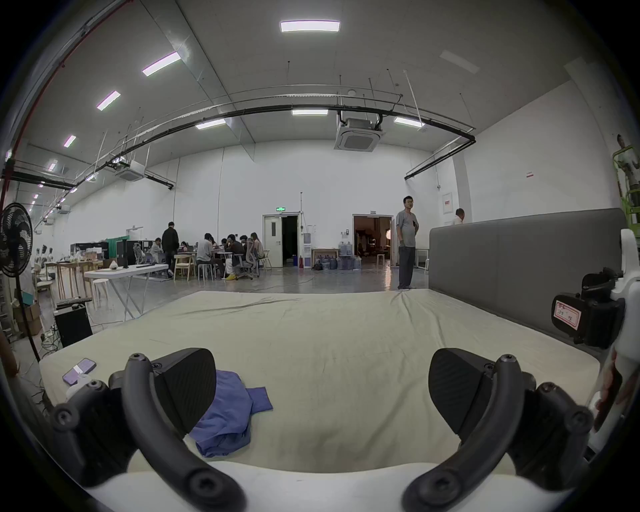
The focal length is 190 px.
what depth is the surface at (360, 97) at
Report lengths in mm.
The depth of the surface at (360, 97) is 3086 millimeters.

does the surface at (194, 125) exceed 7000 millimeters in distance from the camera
no

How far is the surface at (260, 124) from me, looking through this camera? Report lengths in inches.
Seen from the camera, the surface at (260, 124) lies at a depth of 219.2 inches.

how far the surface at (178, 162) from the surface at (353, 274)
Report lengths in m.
The Euclidean distance from the surface at (178, 162) to the surface at (353, 274) measures 9.153 meters.

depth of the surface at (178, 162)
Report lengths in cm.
In this image, the depth of the surface at (178, 162) is roughly 658.0 centimeters.

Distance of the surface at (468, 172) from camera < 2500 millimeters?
no

